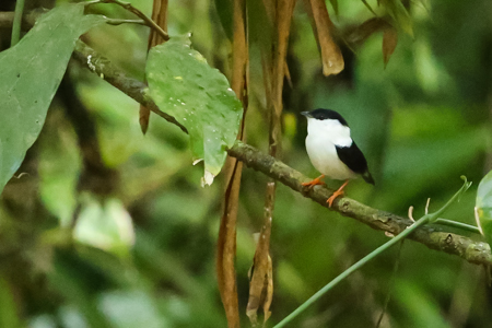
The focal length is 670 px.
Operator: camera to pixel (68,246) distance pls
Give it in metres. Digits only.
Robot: 0.898
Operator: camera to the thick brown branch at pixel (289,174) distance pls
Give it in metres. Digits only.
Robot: 0.651
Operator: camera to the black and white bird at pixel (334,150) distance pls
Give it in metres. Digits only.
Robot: 0.710
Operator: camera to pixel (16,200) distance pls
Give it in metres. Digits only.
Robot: 0.891
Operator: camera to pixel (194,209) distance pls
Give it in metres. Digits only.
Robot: 0.970
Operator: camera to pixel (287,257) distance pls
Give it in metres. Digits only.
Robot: 0.901
